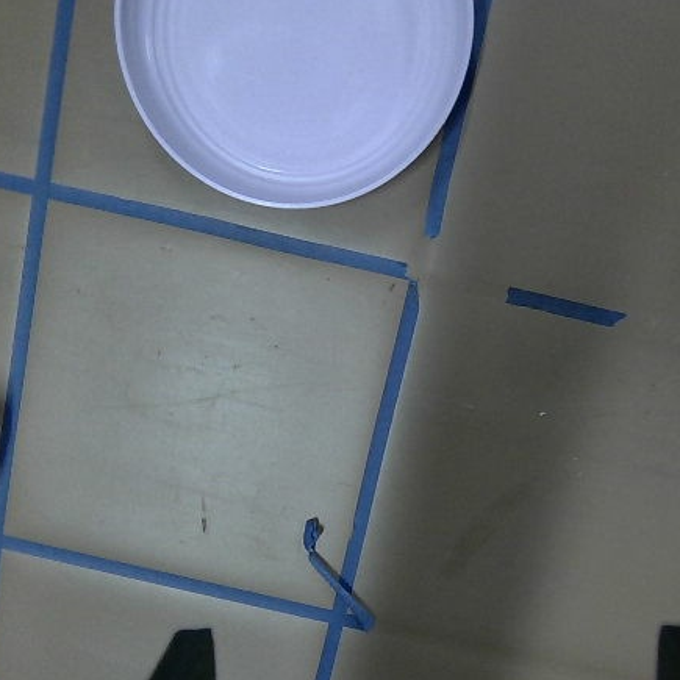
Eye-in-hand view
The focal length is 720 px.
<question>In the wrist camera image, does the gripper need to move up or down to point straight at the plate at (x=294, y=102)?</question>
<answer>up</answer>
<question>Lateral offset direction of the plate relative to the TCP: left or right?</question>
<answer>left</answer>
<question>How far does the arm still need to advance before the fingertips are even with the plate? In inches, please. Digits only.</question>
<answer>11.3</answer>
